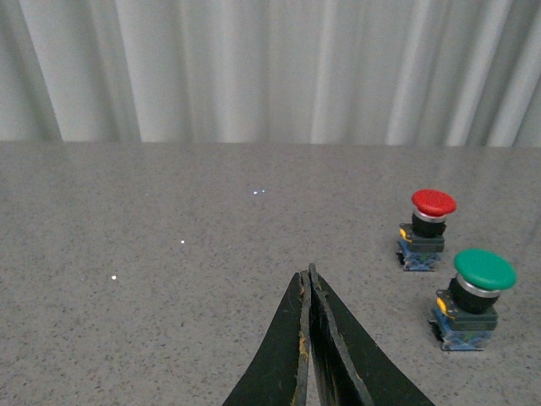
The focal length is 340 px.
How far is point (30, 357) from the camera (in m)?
0.25
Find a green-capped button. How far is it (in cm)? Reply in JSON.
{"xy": [483, 268], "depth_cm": 22.9}
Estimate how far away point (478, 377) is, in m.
0.24
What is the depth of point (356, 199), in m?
0.46
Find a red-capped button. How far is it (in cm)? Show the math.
Location: (434, 203)
Endpoints: (413, 203), (456, 203)
Span in pixels = 456 - 413 = 43 px
Real span: about 3.7 cm
Depth = focal length * real span / span in pixels = 340 * 3.7 / 43 = 29.3 cm
